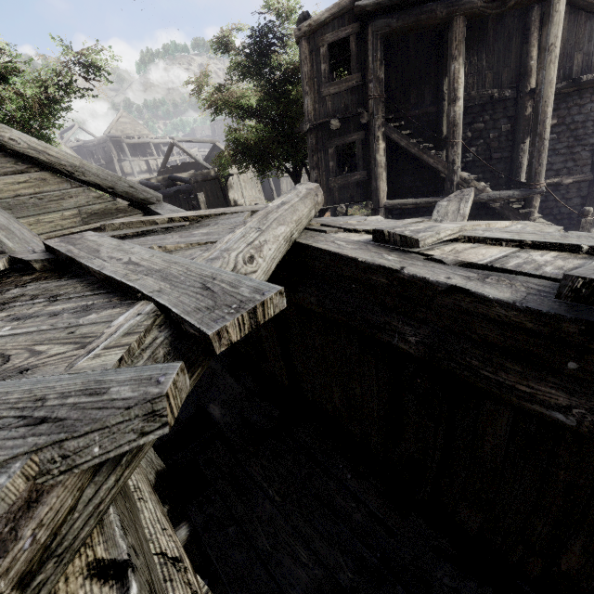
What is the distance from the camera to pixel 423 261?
93.4 inches

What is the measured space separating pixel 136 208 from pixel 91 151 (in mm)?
44124

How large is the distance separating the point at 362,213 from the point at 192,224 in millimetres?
21370

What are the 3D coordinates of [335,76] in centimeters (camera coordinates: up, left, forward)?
(1041, -182, 1402)

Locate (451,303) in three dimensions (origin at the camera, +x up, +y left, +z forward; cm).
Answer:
(-5, -107, 206)

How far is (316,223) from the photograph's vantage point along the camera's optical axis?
3.72m

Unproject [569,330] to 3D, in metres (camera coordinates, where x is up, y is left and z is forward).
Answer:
(-0.18, -1.46, 1.59)

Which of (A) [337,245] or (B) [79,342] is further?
(A) [337,245]

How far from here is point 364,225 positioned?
11.3ft

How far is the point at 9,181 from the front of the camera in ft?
17.0

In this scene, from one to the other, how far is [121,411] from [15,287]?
206 centimetres

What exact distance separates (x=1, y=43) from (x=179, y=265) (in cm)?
1708

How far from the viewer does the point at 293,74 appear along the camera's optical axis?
632 inches

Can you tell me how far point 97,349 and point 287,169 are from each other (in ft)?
63.7

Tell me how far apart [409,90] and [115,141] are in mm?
41274

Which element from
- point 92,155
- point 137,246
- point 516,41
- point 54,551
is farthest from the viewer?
point 92,155

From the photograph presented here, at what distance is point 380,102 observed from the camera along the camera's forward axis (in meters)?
9.29

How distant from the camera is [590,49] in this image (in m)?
9.18

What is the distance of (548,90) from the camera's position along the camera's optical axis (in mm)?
8156

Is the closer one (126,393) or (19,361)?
(126,393)

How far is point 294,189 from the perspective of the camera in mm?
3578

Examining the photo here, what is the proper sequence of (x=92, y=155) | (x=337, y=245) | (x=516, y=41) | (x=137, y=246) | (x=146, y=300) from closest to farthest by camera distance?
(x=146, y=300)
(x=137, y=246)
(x=337, y=245)
(x=516, y=41)
(x=92, y=155)
